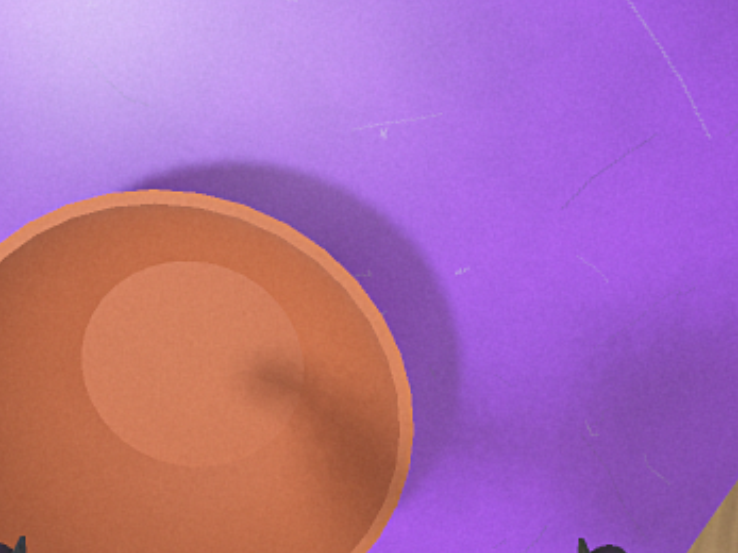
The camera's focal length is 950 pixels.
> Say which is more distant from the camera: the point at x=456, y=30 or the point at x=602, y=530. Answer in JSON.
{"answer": "point at x=602, y=530"}
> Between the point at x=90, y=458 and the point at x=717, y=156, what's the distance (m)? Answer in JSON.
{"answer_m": 0.172}
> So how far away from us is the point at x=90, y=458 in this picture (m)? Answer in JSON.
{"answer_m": 0.243}
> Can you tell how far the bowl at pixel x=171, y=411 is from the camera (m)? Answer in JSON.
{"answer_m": 0.245}
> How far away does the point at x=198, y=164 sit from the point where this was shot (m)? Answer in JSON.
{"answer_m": 0.228}
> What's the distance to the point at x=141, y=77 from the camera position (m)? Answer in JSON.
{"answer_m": 0.221}
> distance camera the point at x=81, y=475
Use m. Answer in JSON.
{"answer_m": 0.240}
